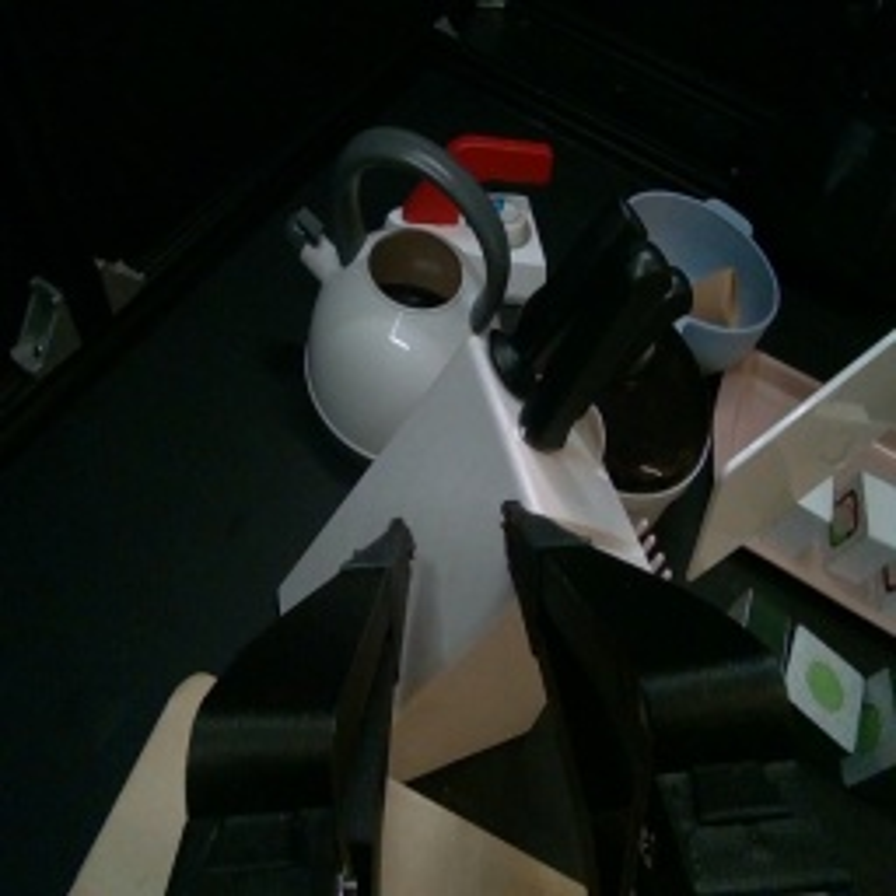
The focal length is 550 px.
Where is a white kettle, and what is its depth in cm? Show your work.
Position in the image: (386, 320)
Edge pixels: (306, 365), (467, 176)
Size in pixels = sqrt((467 - 306)^2 + (365 - 176)^2) = 248 px
Physical size: about 12.7 cm
Distance from the camera = focal length * physical size / size in pixels = 550 * 12.7 / 248 = 28.2 cm
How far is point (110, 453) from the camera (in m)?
0.30
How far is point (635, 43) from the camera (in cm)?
62.3
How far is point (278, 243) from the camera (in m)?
0.41
